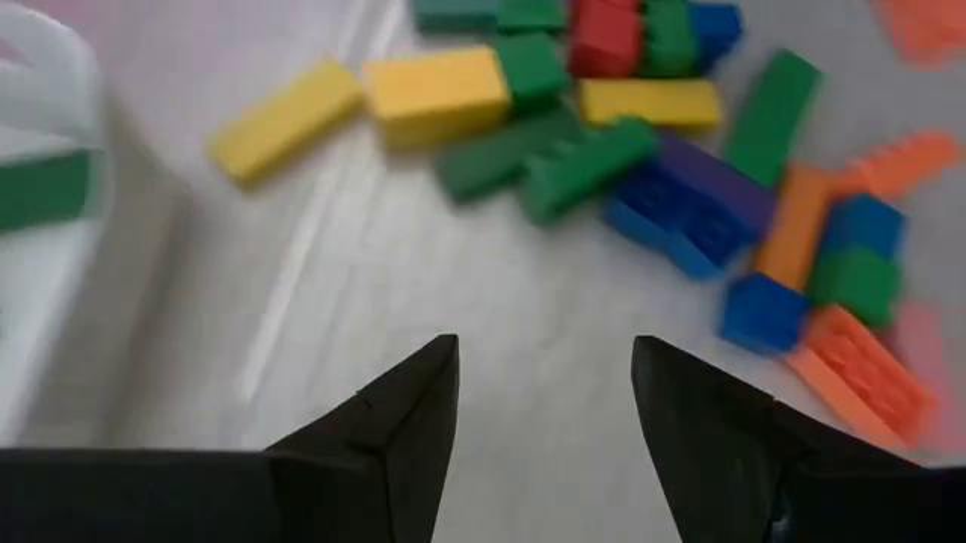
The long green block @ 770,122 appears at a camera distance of 267 millimetres.
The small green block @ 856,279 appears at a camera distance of 235 millimetres.
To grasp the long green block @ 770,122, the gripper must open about 34 millimetres.
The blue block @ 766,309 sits 234 millimetres from the camera.
